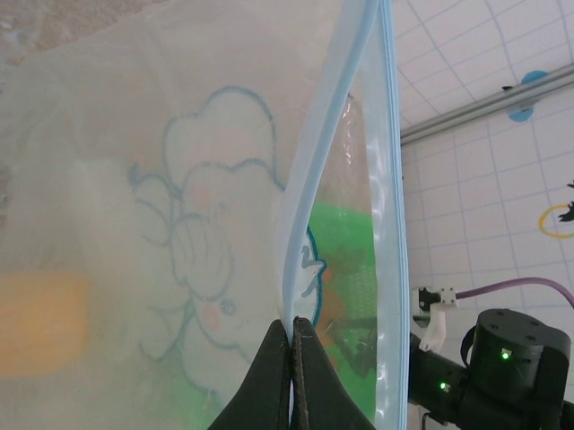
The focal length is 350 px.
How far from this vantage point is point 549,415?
0.950ft

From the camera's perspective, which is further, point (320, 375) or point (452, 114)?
point (452, 114)

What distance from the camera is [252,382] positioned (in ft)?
0.21

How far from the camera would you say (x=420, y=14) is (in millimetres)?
593

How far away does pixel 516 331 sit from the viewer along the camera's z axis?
0.30 meters

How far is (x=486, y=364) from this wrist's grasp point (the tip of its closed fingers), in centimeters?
29.1

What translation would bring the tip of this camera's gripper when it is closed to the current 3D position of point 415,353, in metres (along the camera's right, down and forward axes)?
(0.138, 0.114, 0.280)

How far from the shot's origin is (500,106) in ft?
2.55

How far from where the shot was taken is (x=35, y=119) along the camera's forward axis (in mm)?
335

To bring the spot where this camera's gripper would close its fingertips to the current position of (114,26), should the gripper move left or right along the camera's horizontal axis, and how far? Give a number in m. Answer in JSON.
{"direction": "left", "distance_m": 0.194}

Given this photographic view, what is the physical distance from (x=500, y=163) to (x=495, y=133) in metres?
0.08

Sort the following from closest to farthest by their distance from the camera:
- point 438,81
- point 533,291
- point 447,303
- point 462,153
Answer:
point 447,303, point 533,291, point 438,81, point 462,153

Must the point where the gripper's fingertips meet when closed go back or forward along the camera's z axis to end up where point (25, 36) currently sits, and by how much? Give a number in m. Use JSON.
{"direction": "forward", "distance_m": 0.225}

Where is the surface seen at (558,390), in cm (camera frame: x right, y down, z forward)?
(22.2, 14.1, 28.3)

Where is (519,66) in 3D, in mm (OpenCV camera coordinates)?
(474, -305, 705)

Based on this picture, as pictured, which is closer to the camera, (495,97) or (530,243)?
(530,243)

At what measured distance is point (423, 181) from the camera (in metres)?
0.89

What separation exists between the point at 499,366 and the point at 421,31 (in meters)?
0.57

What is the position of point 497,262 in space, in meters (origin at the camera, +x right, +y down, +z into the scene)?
(0.445, 0.097, 0.733)

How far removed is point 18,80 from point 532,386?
0.52 meters

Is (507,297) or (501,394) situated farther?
(507,297)

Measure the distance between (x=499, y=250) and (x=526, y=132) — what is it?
264mm

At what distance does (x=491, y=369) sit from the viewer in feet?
1.00

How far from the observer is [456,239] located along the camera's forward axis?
2.627 feet

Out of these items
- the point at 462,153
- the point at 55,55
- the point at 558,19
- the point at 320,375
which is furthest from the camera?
the point at 462,153

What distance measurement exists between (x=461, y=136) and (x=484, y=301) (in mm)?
391

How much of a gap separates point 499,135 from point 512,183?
11.9 cm
